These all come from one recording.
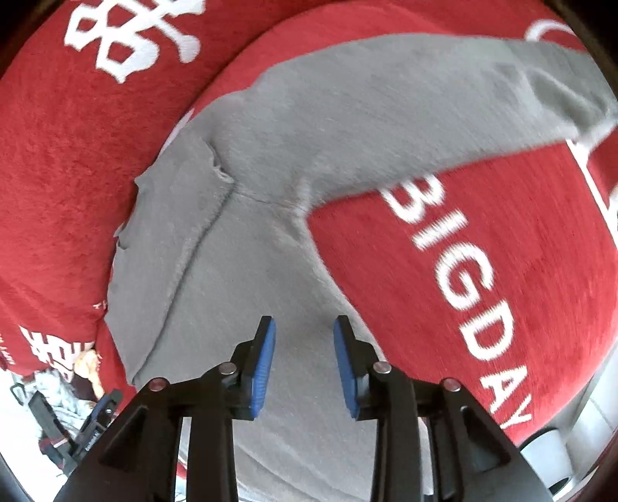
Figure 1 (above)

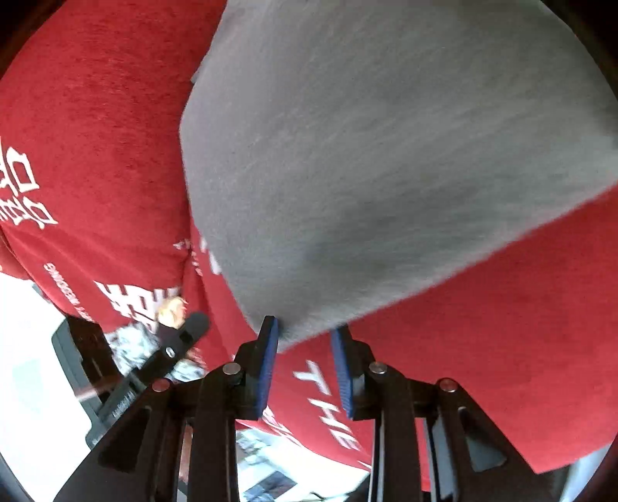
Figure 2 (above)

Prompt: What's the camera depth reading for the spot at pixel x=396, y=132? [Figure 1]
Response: I'd say 0.115 metres.

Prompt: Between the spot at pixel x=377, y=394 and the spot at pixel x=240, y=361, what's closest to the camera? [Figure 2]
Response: That's the spot at pixel x=377, y=394.

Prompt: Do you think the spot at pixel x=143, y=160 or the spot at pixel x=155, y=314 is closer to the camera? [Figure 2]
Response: The spot at pixel x=143, y=160 sits closer.

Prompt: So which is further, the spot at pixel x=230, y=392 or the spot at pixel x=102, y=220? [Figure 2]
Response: The farther one is the spot at pixel x=102, y=220.

